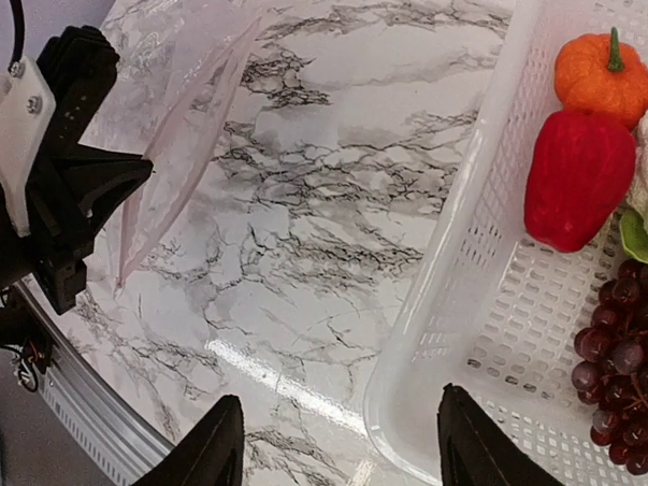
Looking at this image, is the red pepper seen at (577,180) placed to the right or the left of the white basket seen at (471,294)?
right
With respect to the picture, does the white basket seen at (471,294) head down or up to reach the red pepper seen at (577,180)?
up
